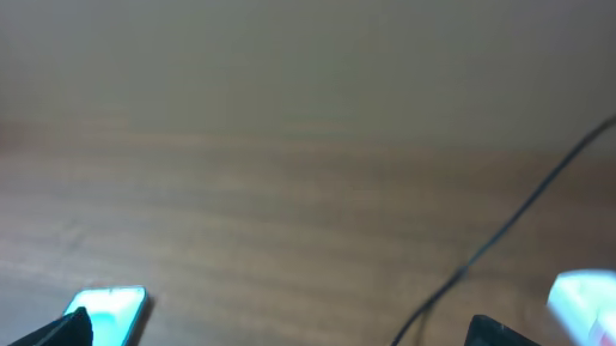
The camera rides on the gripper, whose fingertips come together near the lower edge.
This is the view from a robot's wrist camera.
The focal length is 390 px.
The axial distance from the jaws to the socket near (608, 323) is 105 mm.
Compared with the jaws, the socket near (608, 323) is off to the right.
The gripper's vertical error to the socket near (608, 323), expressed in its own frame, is 96 mm down.
